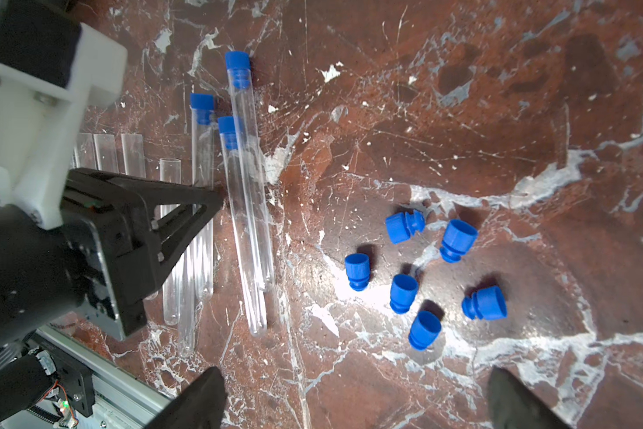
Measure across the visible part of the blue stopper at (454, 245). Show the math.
Real size ≈ 2.2 cm
Edges: (447, 261), (466, 223)
Apparent size = √((466 − 447)² + (261 − 223)²) = 42 px
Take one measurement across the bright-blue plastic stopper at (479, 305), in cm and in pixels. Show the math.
Real size ≈ 2.2 cm
Edges: (463, 310), (504, 300)
Apparent size = √((504 − 463)² + (310 − 300)²) = 42 px
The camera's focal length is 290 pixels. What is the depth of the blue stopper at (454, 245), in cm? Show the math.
Distance from the camera = focal length × real size ÷ apparent size = 290 × 2.2 ÷ 42 = 15.2 cm
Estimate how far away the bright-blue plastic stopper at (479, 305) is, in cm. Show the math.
Distance from the camera = focal length × real size ÷ apparent size = 290 × 2.2 ÷ 42 = 15.2 cm
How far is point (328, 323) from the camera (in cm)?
21.8
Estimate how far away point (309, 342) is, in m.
0.228
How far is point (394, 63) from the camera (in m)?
0.167
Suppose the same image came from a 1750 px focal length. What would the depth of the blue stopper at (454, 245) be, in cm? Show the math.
Distance from the camera = focal length × real size ÷ apparent size = 1750 × 2.2 ÷ 42 = 91.7 cm
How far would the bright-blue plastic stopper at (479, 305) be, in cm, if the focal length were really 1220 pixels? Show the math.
Distance from the camera = focal length × real size ÷ apparent size = 1220 × 2.2 ÷ 42 = 63.9 cm
